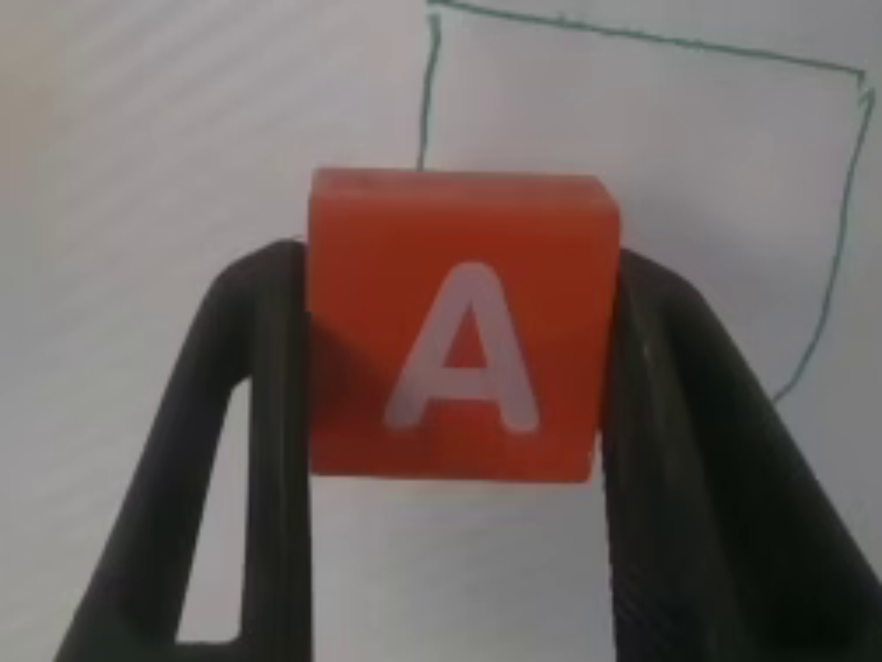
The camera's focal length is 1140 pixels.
the block at x=456, y=257 z distance from camera - 110 mm
breadth of the block at x=456, y=257 - 29 mm
